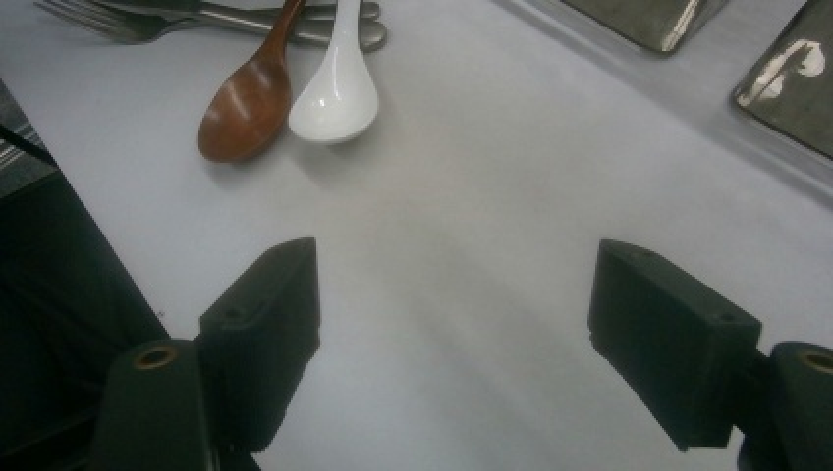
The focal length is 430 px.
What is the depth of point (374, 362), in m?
0.172
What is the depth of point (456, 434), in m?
0.160
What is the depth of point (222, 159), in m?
0.199
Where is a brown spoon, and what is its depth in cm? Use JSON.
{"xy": [246, 112], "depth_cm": 20.5}
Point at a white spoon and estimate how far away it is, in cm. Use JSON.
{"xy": [334, 112], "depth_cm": 20.6}
